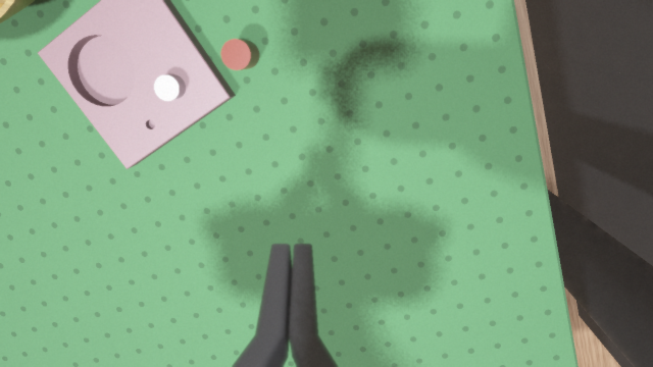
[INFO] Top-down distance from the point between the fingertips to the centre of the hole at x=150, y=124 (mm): 102
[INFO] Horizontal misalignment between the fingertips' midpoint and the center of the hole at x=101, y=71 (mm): 134
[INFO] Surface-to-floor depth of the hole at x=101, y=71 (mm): 9
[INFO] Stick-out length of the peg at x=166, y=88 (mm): 10
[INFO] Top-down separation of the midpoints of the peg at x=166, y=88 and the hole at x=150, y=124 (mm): 26
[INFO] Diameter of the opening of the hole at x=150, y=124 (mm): 6
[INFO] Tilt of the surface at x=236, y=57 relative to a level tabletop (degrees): 0
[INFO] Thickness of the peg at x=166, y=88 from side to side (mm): 13
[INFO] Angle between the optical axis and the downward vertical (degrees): 17
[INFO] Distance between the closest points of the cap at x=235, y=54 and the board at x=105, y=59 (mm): 10
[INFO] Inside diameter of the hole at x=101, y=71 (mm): 38
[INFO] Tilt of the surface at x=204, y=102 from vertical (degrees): 90
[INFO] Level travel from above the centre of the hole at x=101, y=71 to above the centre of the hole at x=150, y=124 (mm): 38
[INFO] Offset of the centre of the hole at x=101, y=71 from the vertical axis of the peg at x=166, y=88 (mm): 41
